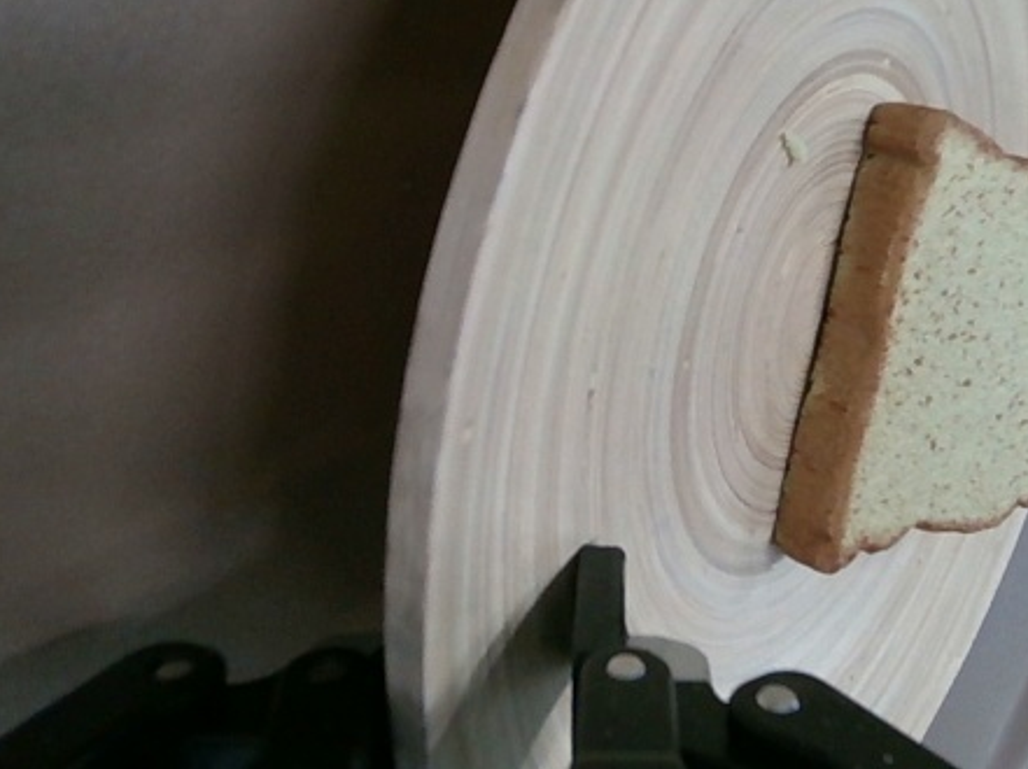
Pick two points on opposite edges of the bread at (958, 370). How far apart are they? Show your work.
Physical size ≈ 10.4 cm
Opposite edges: (922, 527), (1009, 157)
Apparent size = √((1009 − 922)² + (527 − 157)²) = 380 px
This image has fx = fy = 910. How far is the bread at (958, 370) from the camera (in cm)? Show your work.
Depth = focal length × physical size / apparent size = 910 × 10.4 / 380 = 24.9 cm
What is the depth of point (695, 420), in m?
0.188
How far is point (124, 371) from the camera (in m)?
0.118
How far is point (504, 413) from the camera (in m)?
0.115
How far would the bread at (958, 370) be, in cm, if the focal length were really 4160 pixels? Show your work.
Depth = focal length × physical size / apparent size = 4160 × 10.4 / 380 = 113.9 cm
